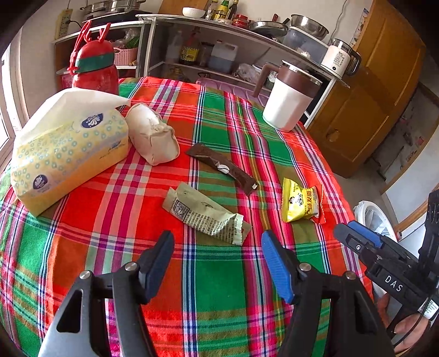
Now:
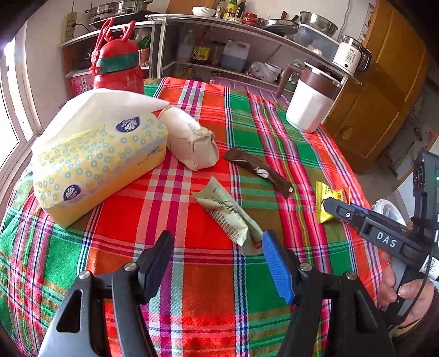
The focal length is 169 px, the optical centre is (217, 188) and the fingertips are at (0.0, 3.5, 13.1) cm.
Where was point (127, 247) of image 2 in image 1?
[85, 235]
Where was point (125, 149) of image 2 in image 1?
[87, 143]
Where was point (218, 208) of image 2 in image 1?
[171, 202]
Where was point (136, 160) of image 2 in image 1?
[98, 153]
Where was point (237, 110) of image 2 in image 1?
[210, 108]
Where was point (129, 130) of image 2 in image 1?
[92, 126]
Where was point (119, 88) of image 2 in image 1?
[93, 86]
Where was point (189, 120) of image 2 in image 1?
[150, 116]
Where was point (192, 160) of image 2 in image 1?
[151, 155]
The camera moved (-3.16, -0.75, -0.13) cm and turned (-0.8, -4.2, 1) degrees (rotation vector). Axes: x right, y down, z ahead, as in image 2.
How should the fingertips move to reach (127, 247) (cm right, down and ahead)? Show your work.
In image 1: (85, 235)
Lens distortion: too large to triangulate
Depth by eye: about 12.0 cm
Right of the camera: about -7.4 cm
Down from the camera: about 4.8 cm
From the fingertips = (right, down, depth) - fingertips = (-7.4, 4.8, 12.0) - (0.0, 3.5, 13.1) = (-7.4, 1.3, -1.1) cm
Is that point where the fingertips would close? no
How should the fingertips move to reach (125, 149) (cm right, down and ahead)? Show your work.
In image 1: (87, 143)
Lens distortion: too large to triangulate
Depth by eye: about 12.0 cm
Right of the camera: about -7.4 cm
Down from the camera: about -3.2 cm
From the fingertips = (right, down, depth) - fingertips = (-7.4, -3.2, 12.0) - (0.0, 3.5, 13.1) = (-7.4, -6.7, -1.1) cm
Is that point where the fingertips would close? no
